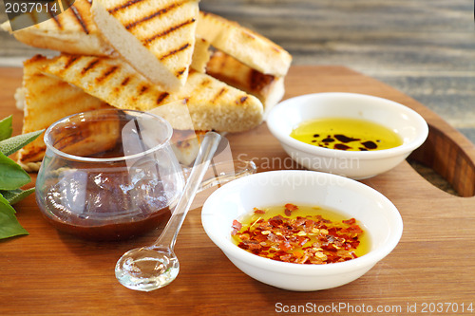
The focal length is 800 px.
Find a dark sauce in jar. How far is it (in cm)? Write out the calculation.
Position in the image: (107, 201)
Endpoints: (38, 203), (176, 196)
Size in the image = √((176 - 38)² + (203 - 196)²) = 138 px
True size ≈ 6.4 cm
Distance from the camera = focal length × true size / size in the image = 800 × 6.4 / 138 = 37.1 cm
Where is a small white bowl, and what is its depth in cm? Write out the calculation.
Position in the image: (302, 195)
Endpoints: (201, 217), (401, 231)
Size in the image = √((401 - 201)² + (231 - 217)²) = 200 px
True size ≈ 9.2 cm
Distance from the camera = focal length × true size / size in the image = 800 × 9.2 / 200 = 36.8 cm
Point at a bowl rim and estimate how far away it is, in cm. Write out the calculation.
Position in the image: (296, 267)
Endpoints: (201, 223), (399, 238)
Size in the image = √((399 - 201)² + (238 - 223)²) = 199 px
True size ≈ 8.2 cm
Distance from the camera = focal length × true size / size in the image = 800 × 8.2 / 199 = 33.0 cm
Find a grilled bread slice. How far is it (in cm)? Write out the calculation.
Position in the image: (149, 96)
Endpoints: (47, 65), (261, 117)
Size in the image = √((261 - 47)² + (117 - 65)²) = 220 px
True size ≈ 13.1 cm
Distance from the camera = focal length × true size / size in the image = 800 × 13.1 / 220 = 47.6 cm
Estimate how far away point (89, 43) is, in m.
0.48
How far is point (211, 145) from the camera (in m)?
0.43
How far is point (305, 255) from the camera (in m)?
0.34
